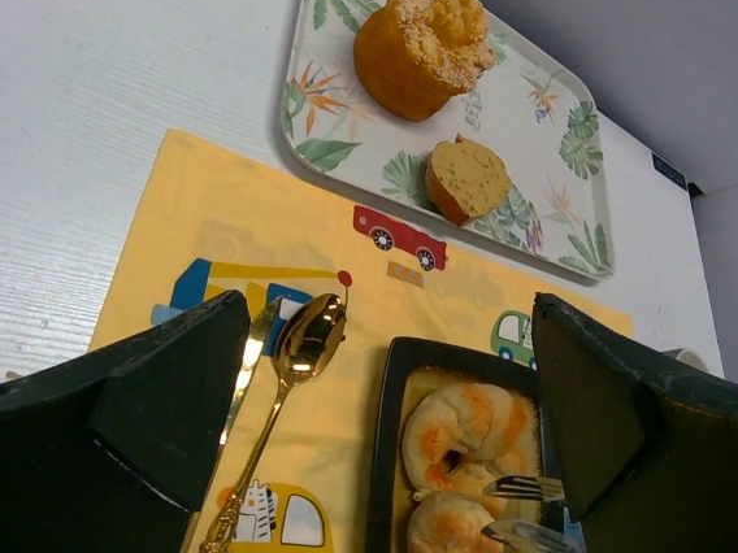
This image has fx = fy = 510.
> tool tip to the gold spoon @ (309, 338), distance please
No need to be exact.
about 0.21 meters
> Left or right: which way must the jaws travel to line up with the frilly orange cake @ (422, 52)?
right
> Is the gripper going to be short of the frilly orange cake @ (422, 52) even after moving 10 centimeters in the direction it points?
yes
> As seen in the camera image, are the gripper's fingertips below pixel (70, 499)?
no
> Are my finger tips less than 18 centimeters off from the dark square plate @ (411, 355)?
no
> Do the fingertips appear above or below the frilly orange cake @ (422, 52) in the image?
below
